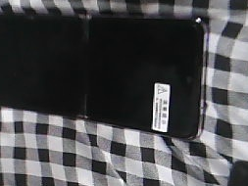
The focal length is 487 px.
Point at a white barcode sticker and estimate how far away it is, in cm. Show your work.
Position in the image: (160, 105)
Opposite edges: (159, 131), (162, 83)
Apparent size = √((162 - 159)² + (131 - 83)²) = 48 px
True size ≈ 3.1 cm
Depth = focal length · true size / apparent size = 487 · 3.1 / 48 = 31.5 cm
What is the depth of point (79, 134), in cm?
34.2
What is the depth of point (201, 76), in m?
0.29
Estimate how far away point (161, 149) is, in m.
0.31
